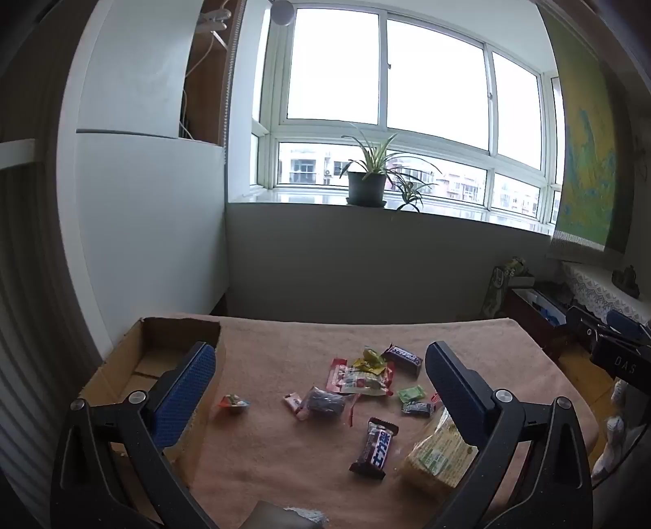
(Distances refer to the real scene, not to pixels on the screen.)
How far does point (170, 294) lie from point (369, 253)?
2.143ft

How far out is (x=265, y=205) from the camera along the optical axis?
2.679 feet

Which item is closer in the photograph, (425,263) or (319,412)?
(319,412)

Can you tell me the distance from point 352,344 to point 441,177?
1.539 m

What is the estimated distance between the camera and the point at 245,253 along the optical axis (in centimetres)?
87.6

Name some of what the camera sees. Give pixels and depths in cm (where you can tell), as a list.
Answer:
- open cardboard box (146, 366): 31.8 cm
- potted plant (366, 183): 80.1 cm
- cracker pack (441, 454)
- pink cloth-covered table (284, 467): 21.1 cm

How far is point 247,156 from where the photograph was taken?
38.78 inches

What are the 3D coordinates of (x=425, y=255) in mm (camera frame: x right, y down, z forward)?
(395, -54, 885)

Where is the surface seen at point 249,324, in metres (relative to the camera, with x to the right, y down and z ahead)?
(-0.141, 0.107, 0.475)

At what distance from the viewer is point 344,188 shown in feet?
5.008

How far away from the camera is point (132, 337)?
0.313 meters

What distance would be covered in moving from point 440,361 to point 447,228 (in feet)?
2.915

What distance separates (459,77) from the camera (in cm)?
120.9

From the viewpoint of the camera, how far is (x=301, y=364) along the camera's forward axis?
0.384 m

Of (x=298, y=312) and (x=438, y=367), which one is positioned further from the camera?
(x=298, y=312)

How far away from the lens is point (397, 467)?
0.208 metres

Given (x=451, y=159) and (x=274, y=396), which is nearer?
(x=274, y=396)

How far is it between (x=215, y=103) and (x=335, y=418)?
3.012ft
